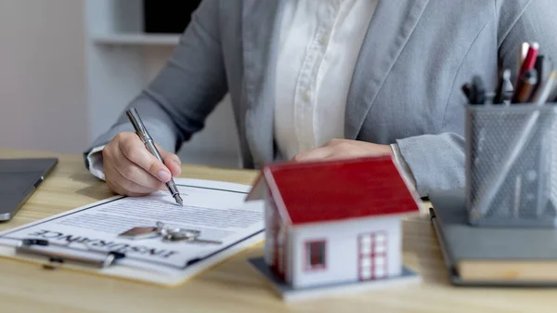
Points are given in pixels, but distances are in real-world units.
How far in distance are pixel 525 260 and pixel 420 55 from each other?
0.56 metres

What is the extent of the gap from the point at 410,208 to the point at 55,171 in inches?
27.8

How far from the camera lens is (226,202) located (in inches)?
33.9

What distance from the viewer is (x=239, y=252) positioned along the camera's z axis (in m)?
0.67

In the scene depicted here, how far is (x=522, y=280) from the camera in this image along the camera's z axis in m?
0.57

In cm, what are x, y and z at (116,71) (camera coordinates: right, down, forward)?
(-53, -28, 230)

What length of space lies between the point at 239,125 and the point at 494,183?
0.77 metres

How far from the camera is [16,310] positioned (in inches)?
21.6

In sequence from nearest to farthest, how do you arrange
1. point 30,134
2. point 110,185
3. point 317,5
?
point 110,185 → point 317,5 → point 30,134

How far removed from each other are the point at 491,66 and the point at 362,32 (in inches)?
8.2

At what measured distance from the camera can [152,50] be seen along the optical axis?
233cm

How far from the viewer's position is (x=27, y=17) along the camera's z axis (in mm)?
2334

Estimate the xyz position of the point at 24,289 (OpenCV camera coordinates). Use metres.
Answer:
(-0.21, 0.11, 0.59)

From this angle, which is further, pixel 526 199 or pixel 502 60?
pixel 502 60

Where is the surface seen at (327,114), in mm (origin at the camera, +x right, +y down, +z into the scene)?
(80, -69, 1166)

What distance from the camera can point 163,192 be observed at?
0.93 m

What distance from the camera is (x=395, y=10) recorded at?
108 cm

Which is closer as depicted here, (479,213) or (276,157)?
(479,213)

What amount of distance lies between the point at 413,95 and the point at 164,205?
44cm

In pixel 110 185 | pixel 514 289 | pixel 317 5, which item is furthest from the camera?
pixel 317 5

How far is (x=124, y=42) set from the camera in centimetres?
214

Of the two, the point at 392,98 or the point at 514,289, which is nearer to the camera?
the point at 514,289

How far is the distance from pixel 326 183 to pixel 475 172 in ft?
0.55
